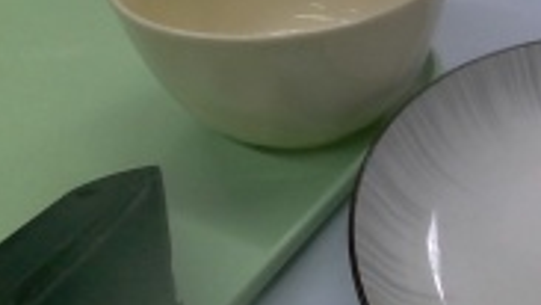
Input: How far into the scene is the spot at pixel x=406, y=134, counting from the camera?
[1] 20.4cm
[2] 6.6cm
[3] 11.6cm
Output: 1
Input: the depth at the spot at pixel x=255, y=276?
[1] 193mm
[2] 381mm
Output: 1
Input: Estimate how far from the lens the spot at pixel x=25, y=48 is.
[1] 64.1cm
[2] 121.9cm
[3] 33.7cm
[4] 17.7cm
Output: 3
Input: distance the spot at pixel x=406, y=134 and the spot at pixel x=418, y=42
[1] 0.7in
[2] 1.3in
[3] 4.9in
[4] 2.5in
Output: 2
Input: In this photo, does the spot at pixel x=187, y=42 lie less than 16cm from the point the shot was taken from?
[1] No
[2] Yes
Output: 1
